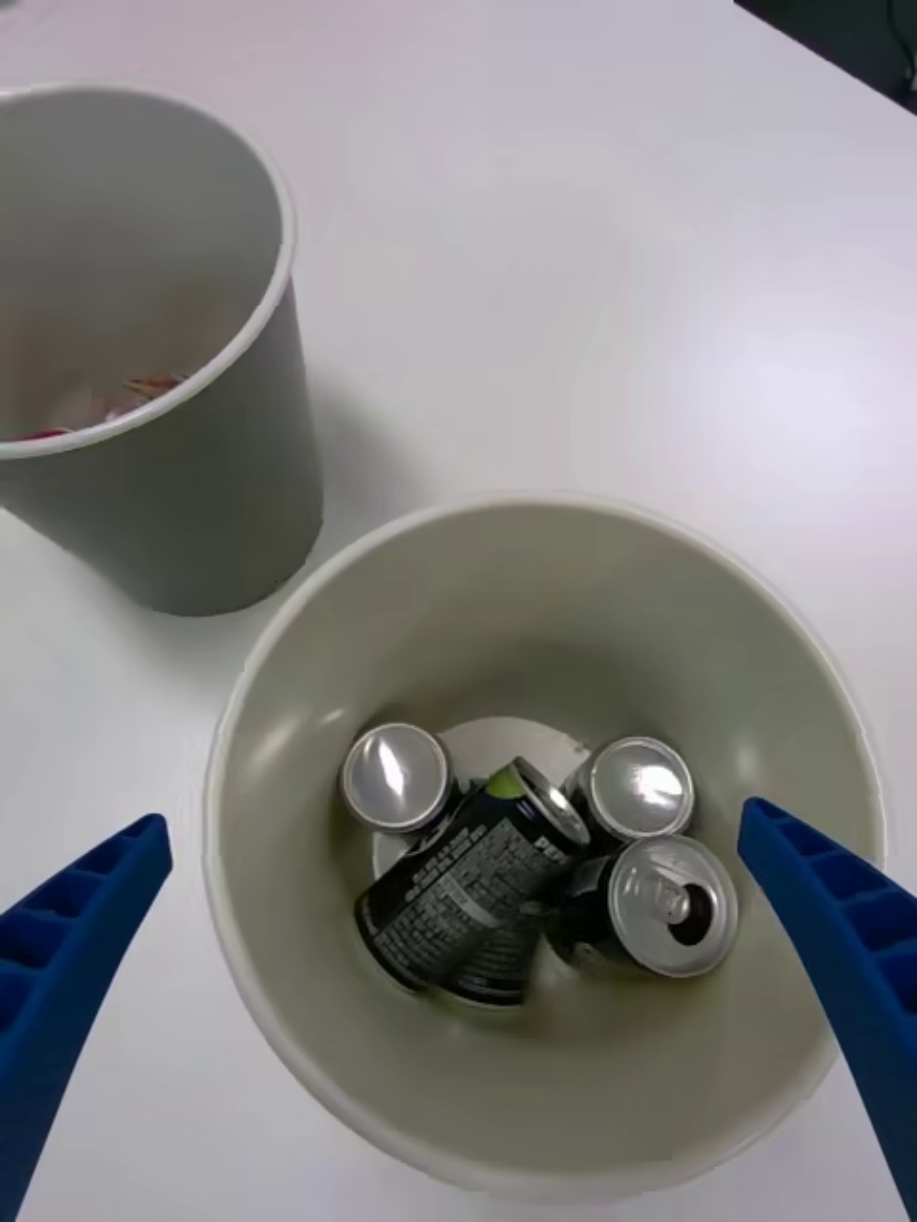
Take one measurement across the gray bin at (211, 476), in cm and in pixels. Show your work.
Actual span ≈ 27.4 cm
Opposite edges: (161, 98), (161, 611)
Apparent span = 611 - 98 = 513 px
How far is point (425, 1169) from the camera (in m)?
0.20
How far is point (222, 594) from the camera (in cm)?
46.2
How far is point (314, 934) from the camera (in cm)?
27.8
